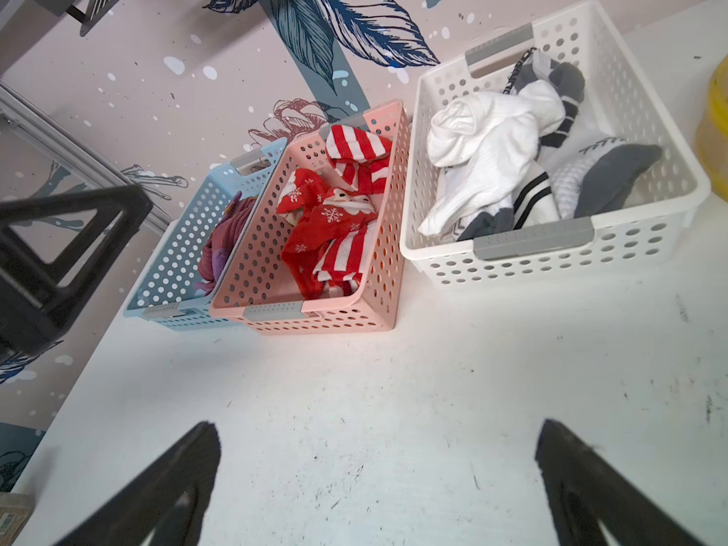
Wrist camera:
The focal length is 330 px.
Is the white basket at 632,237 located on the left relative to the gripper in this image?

Nope

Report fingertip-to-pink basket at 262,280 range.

Roughly 383 mm

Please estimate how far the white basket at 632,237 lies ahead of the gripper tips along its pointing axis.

Roughly 155 mm

